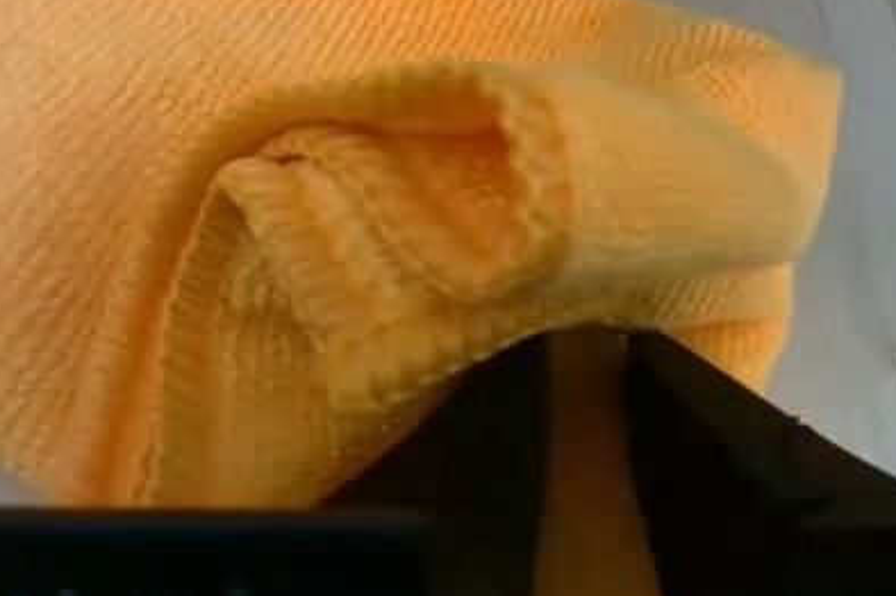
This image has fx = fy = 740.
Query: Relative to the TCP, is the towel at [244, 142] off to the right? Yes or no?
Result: no
